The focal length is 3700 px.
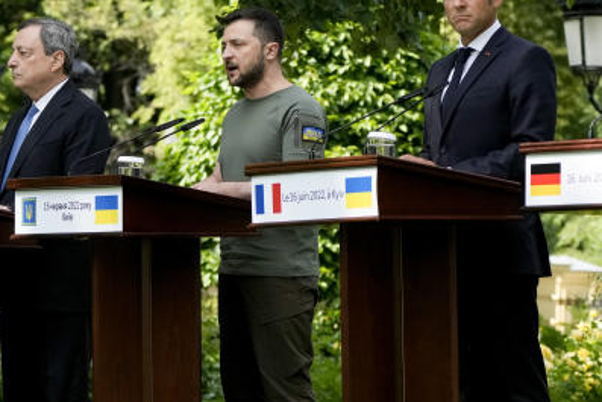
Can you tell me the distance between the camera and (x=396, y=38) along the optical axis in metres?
26.6

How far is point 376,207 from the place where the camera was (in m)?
12.4

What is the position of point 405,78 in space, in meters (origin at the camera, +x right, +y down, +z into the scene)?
(1.14, -1.34, 40.38)

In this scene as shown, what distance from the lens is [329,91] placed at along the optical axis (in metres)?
40.8

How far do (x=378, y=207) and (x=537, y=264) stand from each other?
155 cm

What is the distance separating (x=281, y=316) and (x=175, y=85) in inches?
1592

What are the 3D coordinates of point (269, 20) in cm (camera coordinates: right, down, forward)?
(-13, -76, 1550)

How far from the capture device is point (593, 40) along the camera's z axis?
30.5 meters

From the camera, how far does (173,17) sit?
56014 mm

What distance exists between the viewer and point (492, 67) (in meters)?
14.1

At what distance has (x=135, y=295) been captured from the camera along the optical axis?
48.9ft

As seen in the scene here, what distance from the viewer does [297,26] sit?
25.5 meters

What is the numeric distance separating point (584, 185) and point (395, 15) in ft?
49.7

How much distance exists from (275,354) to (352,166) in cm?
292

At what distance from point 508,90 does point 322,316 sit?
2178 cm

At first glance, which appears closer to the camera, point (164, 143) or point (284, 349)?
point (284, 349)

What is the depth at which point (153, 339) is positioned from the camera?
48.9ft

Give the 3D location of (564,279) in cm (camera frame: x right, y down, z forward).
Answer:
(522, 156, 7343)

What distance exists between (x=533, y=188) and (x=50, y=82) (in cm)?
504
